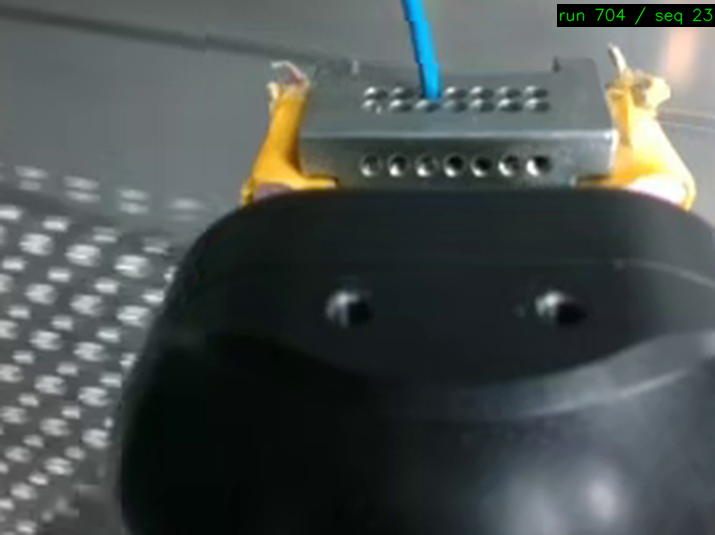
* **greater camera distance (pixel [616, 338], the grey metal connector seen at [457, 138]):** The grey metal connector seen at [457, 138]
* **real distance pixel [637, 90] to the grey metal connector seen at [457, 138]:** 0.04 m
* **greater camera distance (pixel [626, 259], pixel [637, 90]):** Pixel [637, 90]
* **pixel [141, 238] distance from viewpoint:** 0.28 m
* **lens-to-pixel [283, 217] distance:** 0.11 m
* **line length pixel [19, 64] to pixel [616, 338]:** 0.24 m
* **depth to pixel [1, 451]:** 0.35 m
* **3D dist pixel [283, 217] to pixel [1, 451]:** 0.29 m
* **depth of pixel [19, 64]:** 0.27 m
